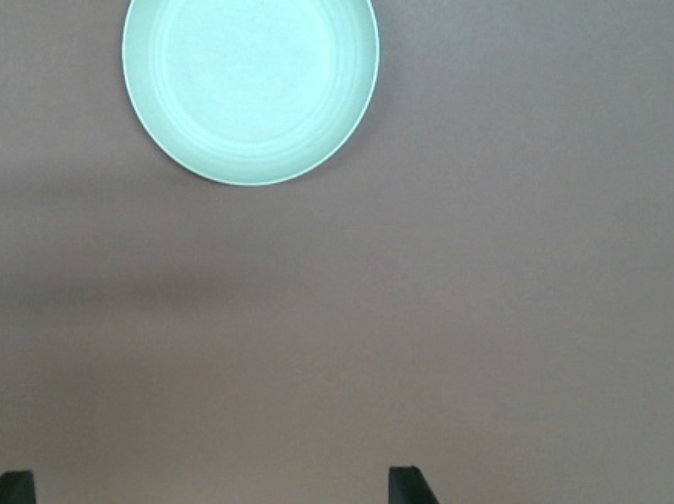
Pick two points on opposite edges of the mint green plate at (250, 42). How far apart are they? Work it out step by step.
True size: about 22.3 cm
Opposite edges: (122, 50), (378, 50)
Apparent size = 378 - 122 = 256 px
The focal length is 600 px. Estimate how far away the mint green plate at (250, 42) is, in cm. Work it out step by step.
Distance = focal length * true size / apparent size = 600 * 22.3 / 256 = 52.3 cm
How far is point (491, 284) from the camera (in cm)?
57.8
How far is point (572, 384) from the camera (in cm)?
60.2
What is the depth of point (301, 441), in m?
0.626
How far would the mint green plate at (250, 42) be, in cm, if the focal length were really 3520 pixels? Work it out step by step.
Distance = focal length * true size / apparent size = 3520 * 22.3 / 256 = 306.6 cm
